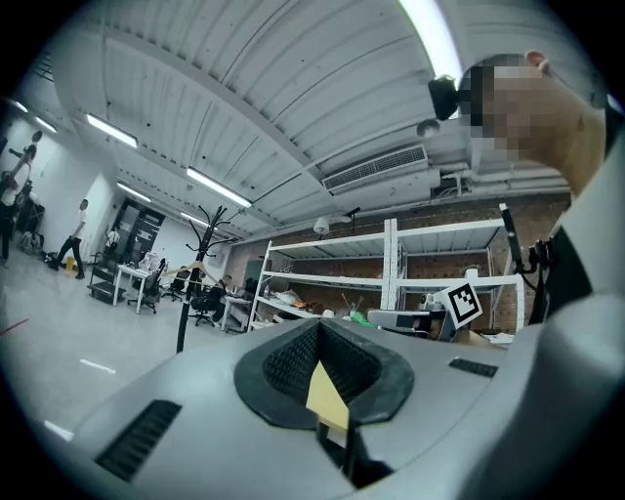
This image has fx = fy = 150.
Q: how far away is the rack at 184,311 from the camera in this shot
A: 0.77 m
Q: Which has more distance from the camera: pixel 198,167 or pixel 245,262?
A: Pixel 245,262
Q: What's the distance from my viewpoint to pixel 234,173?
A: 2.21 m
Q: So is pixel 417,259 further from the camera than 3 m, would you say? Write 1 for yes and 0 for no.
A: 0
Q: Let me check the distance from the rack at 184,311 to pixel 230,154.
A: 2.15 m
Q: distance camera pixel 230,154
A: 1.82 m
